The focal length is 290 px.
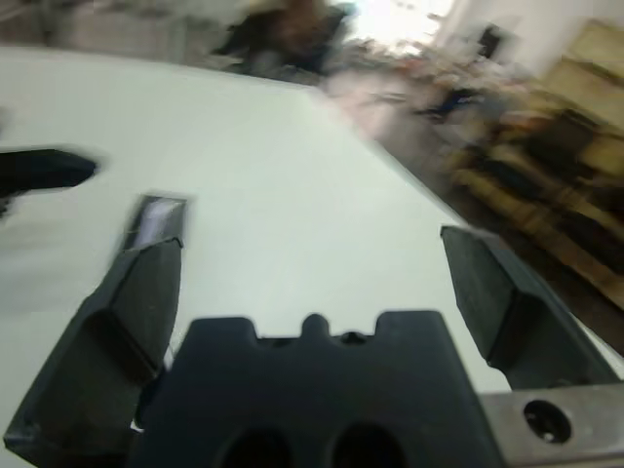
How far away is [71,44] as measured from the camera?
2.25 m

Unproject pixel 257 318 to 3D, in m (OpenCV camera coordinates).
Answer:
(-0.065, 0.069, 0.295)

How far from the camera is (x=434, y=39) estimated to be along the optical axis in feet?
12.36

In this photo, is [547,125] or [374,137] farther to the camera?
[374,137]

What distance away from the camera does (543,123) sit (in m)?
2.31

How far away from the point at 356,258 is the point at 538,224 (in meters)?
2.59

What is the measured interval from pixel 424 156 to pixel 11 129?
3061 mm

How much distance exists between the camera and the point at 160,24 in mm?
2923

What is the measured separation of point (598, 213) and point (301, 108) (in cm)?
255.2

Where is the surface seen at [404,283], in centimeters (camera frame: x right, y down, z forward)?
(11.5, 4.6, 40.6)

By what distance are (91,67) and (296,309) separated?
639 mm

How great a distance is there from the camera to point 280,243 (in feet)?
1.25

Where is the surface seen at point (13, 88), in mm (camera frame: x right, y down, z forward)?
(-486, -255, 429)

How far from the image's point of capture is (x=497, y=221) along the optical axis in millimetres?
2430

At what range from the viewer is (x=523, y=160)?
245.7 cm

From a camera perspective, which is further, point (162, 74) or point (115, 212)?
point (162, 74)

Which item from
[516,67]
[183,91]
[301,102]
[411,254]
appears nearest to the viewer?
[411,254]

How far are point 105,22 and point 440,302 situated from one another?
3.87m

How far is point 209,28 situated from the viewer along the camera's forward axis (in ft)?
9.90

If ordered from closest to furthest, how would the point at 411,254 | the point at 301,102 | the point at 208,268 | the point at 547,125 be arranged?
the point at 208,268, the point at 411,254, the point at 301,102, the point at 547,125

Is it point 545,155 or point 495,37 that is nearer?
point 545,155

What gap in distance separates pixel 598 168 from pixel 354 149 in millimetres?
2498

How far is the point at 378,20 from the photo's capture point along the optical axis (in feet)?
12.12
